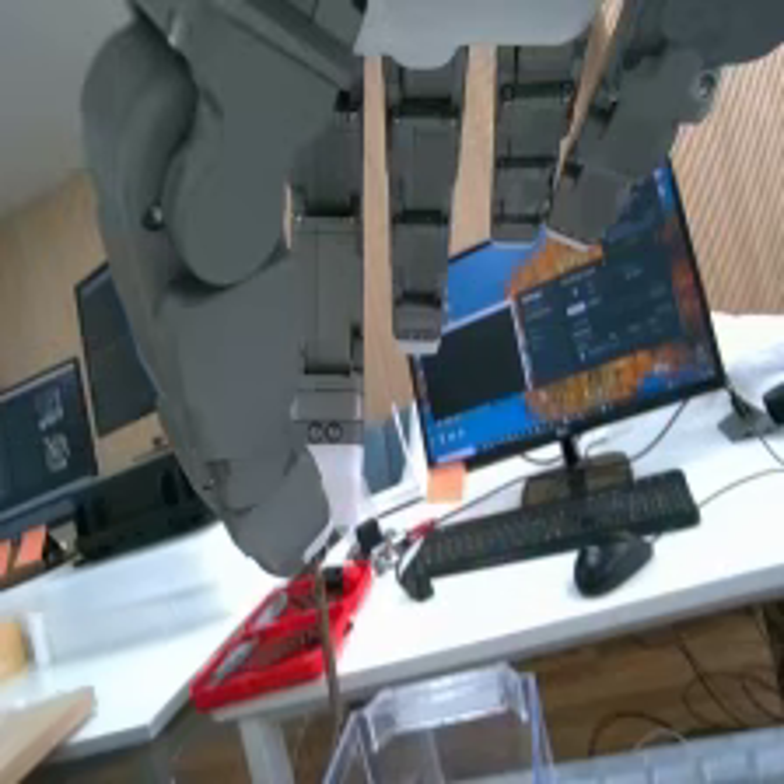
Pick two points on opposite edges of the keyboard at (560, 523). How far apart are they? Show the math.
Real span ≈ 42.1 cm
Endpoints: (422, 551), (689, 498)
Span in pixels = √((689 − 422)² + (551 − 498)²) = 272 px
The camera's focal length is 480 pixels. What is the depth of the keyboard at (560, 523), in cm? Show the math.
Depth = focal length × real span ÷ span in pixels = 480 × 42.1 ÷ 272 = 74.3 cm
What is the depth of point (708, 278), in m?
2.150
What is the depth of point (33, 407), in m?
1.296
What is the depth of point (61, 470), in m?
1.293
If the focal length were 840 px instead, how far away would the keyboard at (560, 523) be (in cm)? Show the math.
Depth = focal length × real span ÷ span in pixels = 840 × 42.1 ÷ 272 = 130.0 cm
